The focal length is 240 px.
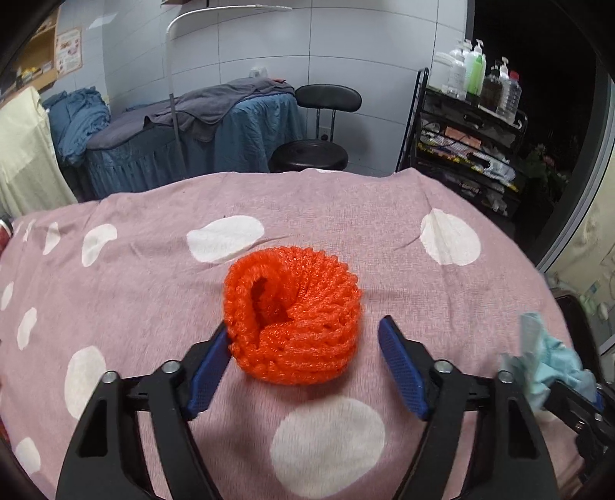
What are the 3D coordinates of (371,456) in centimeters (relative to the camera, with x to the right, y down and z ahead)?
(3.8, 11.9, 10.1)

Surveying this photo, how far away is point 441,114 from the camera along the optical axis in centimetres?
51.4

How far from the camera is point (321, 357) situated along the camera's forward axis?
0.098 meters

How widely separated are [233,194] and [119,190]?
3.876ft

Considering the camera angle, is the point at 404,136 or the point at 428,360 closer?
the point at 428,360

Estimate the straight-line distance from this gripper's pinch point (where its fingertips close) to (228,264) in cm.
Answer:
7.9

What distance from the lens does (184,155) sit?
0.678 metres

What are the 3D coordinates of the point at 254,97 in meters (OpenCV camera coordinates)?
(-0.196, -0.579, 0.695)

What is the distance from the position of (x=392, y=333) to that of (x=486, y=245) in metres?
0.152

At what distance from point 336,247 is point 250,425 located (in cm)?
13.6

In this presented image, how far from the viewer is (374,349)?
130mm

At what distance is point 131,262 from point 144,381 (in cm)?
17.1

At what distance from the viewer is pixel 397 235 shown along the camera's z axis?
7.26 inches

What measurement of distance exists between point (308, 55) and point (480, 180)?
1.005 m

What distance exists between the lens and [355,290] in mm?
124

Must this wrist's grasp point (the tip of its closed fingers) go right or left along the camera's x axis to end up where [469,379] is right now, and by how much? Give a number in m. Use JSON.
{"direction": "right", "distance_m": 0.058}

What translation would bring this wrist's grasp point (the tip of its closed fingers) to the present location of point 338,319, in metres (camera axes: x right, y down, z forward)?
(0.014, -0.006, -0.021)

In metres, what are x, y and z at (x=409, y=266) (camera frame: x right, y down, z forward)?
(0.074, 0.006, 0.164)

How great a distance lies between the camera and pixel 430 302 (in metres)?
0.144

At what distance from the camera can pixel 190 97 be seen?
0.641 meters

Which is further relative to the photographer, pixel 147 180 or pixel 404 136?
pixel 404 136

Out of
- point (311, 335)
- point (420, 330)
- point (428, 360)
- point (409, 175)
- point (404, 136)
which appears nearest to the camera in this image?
point (428, 360)

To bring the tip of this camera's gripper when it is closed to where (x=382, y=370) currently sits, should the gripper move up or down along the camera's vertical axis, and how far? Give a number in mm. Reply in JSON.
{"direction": "down", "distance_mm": 32}

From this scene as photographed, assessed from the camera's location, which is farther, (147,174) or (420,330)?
(147,174)

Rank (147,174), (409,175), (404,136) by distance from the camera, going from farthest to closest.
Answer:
(404,136), (147,174), (409,175)

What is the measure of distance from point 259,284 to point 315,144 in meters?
1.027

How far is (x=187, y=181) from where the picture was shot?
268 mm
